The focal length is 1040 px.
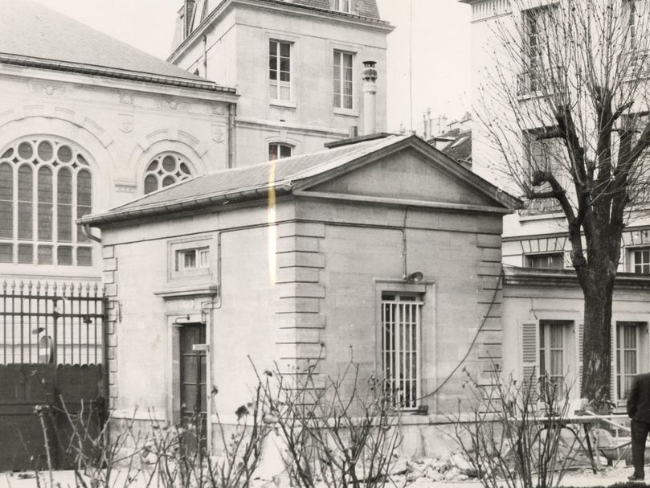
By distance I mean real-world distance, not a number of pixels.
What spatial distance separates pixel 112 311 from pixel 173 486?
12381 millimetres

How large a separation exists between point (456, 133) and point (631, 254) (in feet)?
57.6

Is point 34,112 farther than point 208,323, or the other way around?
point 34,112

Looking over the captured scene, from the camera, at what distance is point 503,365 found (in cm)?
2059

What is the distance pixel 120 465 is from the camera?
20103 mm

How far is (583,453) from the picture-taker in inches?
737

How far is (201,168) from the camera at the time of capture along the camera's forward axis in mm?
35937

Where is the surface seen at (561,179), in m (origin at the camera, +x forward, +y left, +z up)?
(31.58, -7.17, 1.95)

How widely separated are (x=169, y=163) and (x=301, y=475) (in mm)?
25841

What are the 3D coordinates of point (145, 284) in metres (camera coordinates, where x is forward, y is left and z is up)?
(20.55, 3.55, -0.79)

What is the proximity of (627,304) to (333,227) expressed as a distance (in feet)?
30.0

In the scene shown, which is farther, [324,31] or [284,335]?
[324,31]

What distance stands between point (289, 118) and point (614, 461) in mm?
23098

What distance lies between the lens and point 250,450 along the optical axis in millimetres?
9737

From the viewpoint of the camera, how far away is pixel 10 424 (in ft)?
60.9

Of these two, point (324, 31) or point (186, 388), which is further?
point (324, 31)

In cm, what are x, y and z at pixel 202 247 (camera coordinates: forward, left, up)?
(1932, 229, -6)

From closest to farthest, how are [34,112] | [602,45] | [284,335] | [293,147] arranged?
[284,335]
[602,45]
[34,112]
[293,147]

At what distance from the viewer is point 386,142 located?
734 inches

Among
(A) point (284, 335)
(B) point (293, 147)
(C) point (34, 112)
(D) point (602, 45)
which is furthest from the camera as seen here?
(B) point (293, 147)

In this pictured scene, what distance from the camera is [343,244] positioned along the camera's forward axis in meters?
18.0

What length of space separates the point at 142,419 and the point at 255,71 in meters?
20.9

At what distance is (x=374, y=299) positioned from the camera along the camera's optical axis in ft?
60.0
